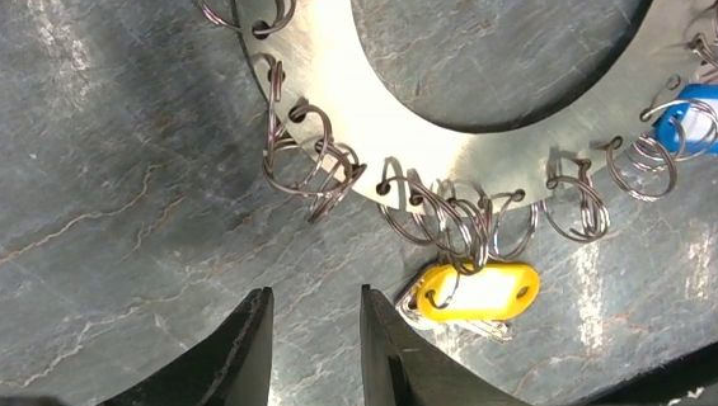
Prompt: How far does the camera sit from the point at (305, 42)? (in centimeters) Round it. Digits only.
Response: 13

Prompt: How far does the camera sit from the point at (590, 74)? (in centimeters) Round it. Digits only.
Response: 17

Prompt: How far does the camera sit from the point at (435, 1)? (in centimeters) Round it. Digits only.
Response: 14

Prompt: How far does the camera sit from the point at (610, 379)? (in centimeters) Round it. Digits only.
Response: 24

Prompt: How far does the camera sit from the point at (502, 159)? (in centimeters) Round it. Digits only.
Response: 17

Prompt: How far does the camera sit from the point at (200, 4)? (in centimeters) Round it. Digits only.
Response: 13

